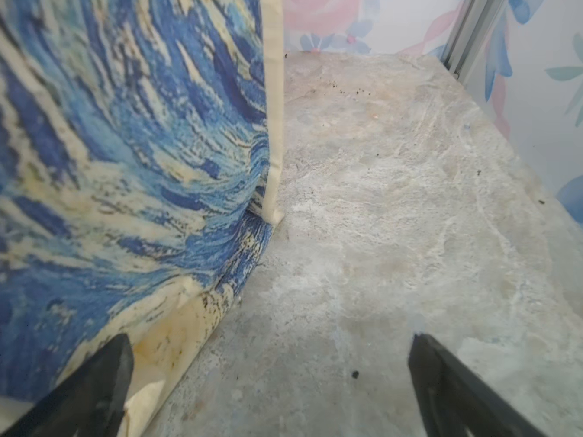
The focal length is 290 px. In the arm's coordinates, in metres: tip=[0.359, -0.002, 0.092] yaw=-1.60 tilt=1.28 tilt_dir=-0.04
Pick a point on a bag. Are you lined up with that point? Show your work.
Bag: pixel (70, 141)
Where the gripper would land if lowered vertically: (274, 410)
Gap right in the image ~ -0.057 m
Gap up in the image ~ 0.027 m
Image right, in the arm's axes = (cos(yaw), sin(yaw)) = (cos(-1.60), sin(-1.60)) = (-0.029, -1.000)
Image up, in the arm's axes = (-sin(yaw), cos(yaw)) = (1.000, -0.029)
Move = gap right * image right + gap up * image up = -0.057 * (-0.029, -1.000) + 0.027 * (1.000, -0.029) = (0.029, 0.056) m
New position = tip + move = (0.359, -0.002) + (0.029, 0.056) = (0.388, 0.054) m
Distance to move = sqrt(0.029**2 + 0.056**2) = 0.063 m
Lined up (within 0.02 m)? 0.063 >= 0.02, so no
